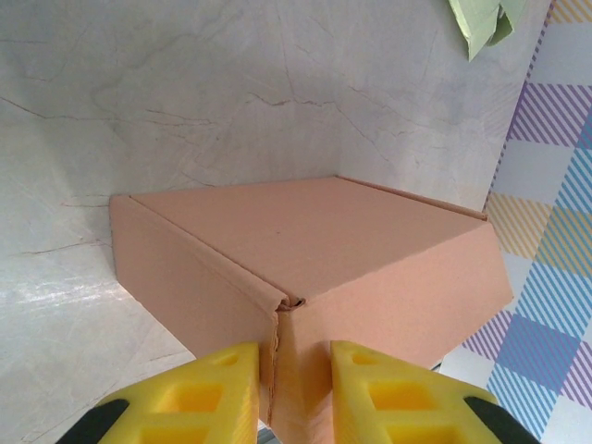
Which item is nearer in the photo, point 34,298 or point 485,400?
point 485,400

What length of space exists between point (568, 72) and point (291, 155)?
55.0 cm

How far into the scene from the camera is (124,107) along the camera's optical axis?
5.52 inches

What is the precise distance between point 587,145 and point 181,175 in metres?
0.60

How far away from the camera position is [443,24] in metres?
0.30

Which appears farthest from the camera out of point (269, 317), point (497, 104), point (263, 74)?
point (497, 104)

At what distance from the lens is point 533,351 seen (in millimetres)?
552

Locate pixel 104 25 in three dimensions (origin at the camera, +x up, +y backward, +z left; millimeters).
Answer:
(70, -127, 66)

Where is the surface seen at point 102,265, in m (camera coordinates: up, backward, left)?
(-0.018, -0.152, 0.080)

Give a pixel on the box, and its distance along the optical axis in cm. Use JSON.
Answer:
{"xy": [314, 249], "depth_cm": 11.9}

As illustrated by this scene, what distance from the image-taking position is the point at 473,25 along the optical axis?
0.998ft

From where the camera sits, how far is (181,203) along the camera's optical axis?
0.487 ft

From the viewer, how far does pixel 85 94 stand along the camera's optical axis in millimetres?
130

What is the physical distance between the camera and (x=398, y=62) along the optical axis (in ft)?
0.87

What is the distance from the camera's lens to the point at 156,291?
133mm

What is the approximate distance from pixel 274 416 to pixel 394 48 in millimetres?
252

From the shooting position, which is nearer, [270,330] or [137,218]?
[270,330]

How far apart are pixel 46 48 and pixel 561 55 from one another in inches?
26.39
